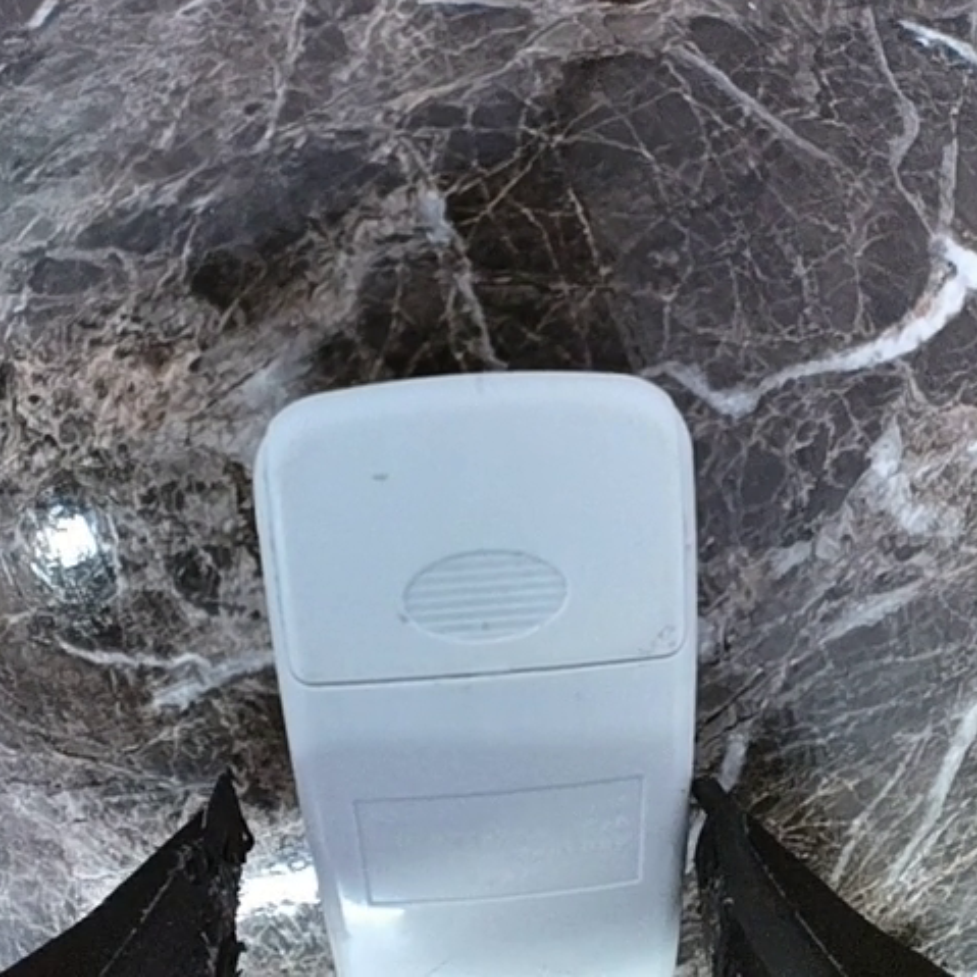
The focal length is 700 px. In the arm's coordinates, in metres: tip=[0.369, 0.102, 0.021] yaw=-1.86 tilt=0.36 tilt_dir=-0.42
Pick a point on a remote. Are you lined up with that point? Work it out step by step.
Remote: at (476, 592)
Spot straight below the gripper: (466, 843)
Gap right in the picture ≈ 0.001 m
Gap up in the picture ≈ 0.040 m
Picture right, in the arm's axes = (cos(yaw), sin(yaw)) = (cos(-1.86), sin(-1.86)) = (-0.285, -0.958)
Picture up, in the arm's axes = (-sin(yaw), cos(yaw)) = (0.958, -0.285)
Move = gap right · picture right + gap up · picture up = 0.001 · (-0.285, -0.958) + 0.040 · (0.958, -0.285) = (0.038, -0.012) m
Goal = tip + move = (0.369, 0.102) + (0.038, -0.012) = (0.407, 0.090) m
Distance to move = √(0.038² + (-0.012)²) = 0.040 m
Lined up (within 0.02 m)? 0.040 ≥ 0.02, so no
